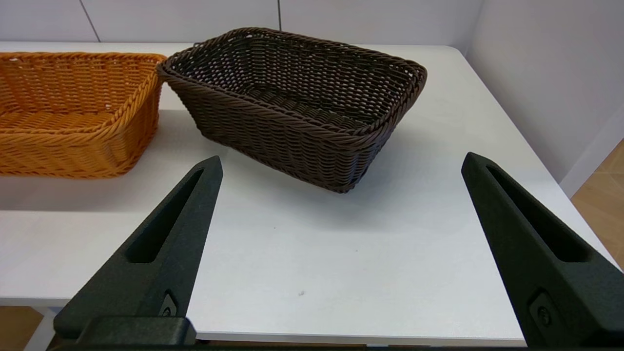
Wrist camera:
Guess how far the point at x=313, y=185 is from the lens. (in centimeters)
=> Approximately 35.9 cm.
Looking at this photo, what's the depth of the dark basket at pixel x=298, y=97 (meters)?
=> That's 0.486 m.
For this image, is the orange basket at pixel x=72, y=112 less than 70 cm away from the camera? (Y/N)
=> Y
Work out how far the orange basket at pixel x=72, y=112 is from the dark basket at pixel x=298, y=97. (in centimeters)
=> Around 34.7 cm.
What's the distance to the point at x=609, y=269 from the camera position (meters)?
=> The depth is 0.073 m.
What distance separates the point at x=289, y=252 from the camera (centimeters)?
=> I'd say 29.3 cm.
